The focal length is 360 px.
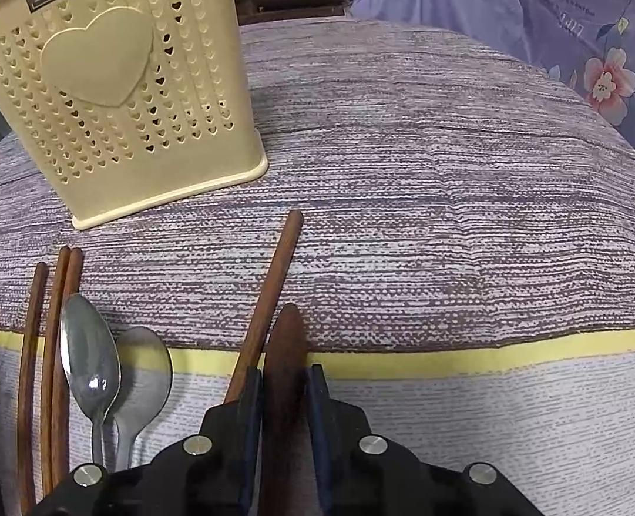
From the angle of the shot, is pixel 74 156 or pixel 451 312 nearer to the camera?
pixel 451 312

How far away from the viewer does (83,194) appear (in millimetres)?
182

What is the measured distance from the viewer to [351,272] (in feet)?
0.526

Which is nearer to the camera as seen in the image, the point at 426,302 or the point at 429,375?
the point at 429,375

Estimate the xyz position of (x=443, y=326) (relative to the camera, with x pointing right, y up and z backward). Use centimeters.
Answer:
(5.1, -2.7, -13.9)

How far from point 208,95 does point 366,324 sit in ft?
0.437

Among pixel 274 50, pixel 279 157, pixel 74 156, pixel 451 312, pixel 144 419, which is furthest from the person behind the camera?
pixel 274 50

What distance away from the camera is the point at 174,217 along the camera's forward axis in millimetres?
193

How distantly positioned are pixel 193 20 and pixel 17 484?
22.6cm

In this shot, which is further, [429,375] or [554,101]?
[554,101]

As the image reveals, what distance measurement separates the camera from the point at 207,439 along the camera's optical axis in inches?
2.86

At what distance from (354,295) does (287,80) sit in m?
0.239

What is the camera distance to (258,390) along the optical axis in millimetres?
101

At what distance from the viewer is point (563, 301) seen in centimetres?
13.8

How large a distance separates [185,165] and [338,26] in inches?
14.62

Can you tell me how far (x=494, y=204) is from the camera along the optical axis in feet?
0.595

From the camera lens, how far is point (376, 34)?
0.392 meters

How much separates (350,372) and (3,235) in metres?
0.279

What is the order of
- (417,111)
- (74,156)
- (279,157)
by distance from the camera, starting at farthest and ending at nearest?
(417,111) > (279,157) > (74,156)

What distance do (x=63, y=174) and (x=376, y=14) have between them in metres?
0.655

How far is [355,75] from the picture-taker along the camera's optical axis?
11.92 inches

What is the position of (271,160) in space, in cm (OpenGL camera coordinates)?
(-2.8, 6.1, -22.0)

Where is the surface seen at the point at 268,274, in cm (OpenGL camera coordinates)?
(-2.2, -0.7, -15.9)
